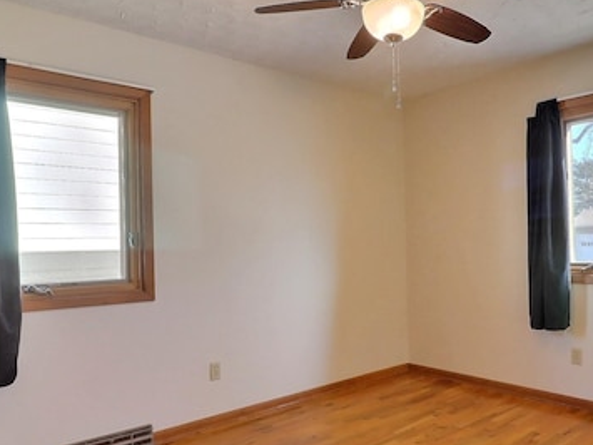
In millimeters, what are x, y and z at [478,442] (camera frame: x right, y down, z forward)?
(1071, 1290, 2809)

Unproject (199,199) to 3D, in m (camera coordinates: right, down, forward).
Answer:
(-0.62, -0.14, 3.43)

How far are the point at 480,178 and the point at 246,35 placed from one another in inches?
81.9

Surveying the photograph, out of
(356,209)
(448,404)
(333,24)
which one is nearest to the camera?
(333,24)

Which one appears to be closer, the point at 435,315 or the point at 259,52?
the point at 259,52

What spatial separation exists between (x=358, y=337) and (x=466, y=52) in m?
2.34

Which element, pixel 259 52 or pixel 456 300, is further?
pixel 456 300

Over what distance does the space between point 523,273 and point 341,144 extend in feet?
5.80

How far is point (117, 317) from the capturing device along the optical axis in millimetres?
3087

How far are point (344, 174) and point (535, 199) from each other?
151cm

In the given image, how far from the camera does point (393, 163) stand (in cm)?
459

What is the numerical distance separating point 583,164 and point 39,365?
3612mm

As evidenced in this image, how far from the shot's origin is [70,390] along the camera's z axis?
2.90 metres

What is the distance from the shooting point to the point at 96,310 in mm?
3021

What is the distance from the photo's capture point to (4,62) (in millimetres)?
2762

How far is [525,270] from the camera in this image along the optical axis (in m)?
3.64

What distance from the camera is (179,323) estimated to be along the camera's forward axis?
3.30 m

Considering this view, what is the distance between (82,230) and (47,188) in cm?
29

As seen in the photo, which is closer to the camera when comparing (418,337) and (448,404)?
(448,404)

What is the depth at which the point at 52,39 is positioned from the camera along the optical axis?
2.98 meters

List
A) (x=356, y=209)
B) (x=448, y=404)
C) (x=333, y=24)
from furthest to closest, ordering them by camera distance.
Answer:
(x=356, y=209) > (x=448, y=404) > (x=333, y=24)

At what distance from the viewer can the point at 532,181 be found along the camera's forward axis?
3510 mm

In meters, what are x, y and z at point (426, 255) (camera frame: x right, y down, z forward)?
(1.17, 0.29, 4.41)
